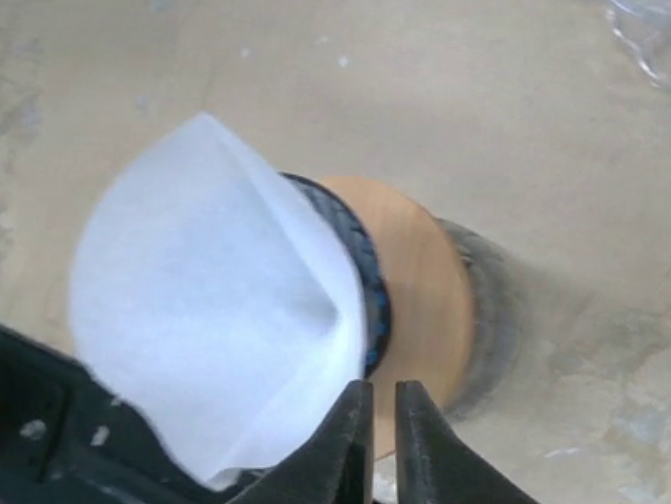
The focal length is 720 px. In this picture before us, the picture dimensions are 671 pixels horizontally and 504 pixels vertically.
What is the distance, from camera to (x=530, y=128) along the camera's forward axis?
14.87 inches

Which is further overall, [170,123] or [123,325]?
[170,123]

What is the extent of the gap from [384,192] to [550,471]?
16.7cm

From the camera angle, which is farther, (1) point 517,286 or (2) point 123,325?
(1) point 517,286

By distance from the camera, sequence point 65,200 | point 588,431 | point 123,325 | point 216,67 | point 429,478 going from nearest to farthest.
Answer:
point 429,478 → point 123,325 → point 588,431 → point 216,67 → point 65,200

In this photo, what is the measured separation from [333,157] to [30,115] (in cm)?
25.9

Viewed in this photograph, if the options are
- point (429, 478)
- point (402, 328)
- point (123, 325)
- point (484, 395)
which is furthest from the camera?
point (484, 395)

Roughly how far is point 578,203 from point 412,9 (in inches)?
5.95

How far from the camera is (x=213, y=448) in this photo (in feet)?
0.70

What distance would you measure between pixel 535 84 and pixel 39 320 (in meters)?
0.37

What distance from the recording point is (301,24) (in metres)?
0.46

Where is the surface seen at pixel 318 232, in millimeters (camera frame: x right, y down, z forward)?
(-5, -5, 208)

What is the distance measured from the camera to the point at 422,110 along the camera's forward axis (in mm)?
409

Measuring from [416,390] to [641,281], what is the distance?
24.4 centimetres

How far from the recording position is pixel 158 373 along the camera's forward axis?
234mm

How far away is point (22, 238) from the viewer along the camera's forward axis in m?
0.54

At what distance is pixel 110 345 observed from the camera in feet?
0.78

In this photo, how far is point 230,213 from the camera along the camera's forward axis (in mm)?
256

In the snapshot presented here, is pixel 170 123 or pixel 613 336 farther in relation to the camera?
pixel 170 123

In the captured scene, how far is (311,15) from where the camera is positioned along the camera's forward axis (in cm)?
45.4

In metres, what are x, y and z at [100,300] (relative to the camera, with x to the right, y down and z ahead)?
(-0.078, 0.017, 0.246)

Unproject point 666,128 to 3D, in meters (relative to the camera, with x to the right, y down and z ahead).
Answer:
(0.161, -0.060, 0.345)

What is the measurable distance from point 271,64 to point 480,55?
13.5cm
